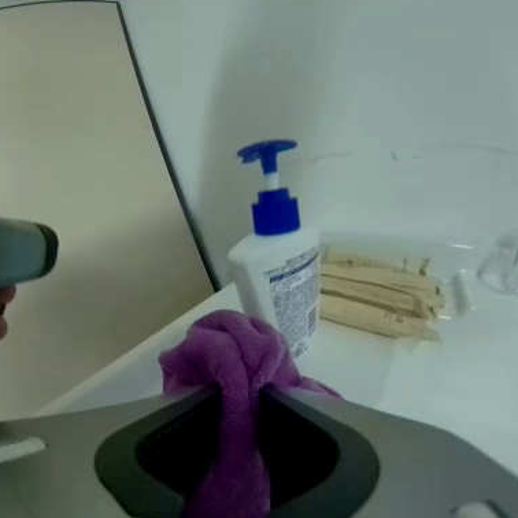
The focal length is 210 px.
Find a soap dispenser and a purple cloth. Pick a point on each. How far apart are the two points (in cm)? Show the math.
Soap dispenser: pixel (273, 265), depth ~ 12.0 cm
Purple cloth: pixel (230, 350), depth ~ 10.4 cm
Difference across the image ~ 5.1 cm
Depth difference = 12.0 - 10.4 = 1.6 cm
Distance = sqrt(difference across the image**2 + depth difference**2) = sqrt(5.1**2 + 1.6**2) = 5.3 cm
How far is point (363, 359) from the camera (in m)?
0.170
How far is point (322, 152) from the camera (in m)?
0.296
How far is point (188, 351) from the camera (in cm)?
10.7
